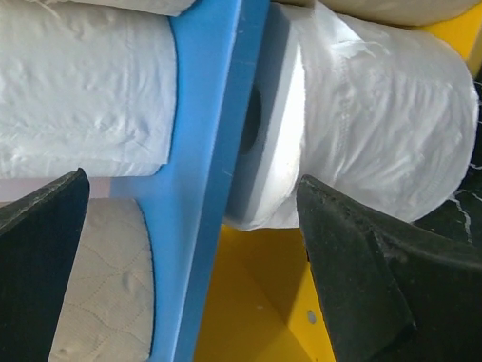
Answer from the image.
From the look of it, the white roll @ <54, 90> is 16.4 centimetres from the camera.
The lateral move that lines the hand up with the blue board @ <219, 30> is 1.1 centimetres right.
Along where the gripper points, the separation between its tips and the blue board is 4.1 centimetres.
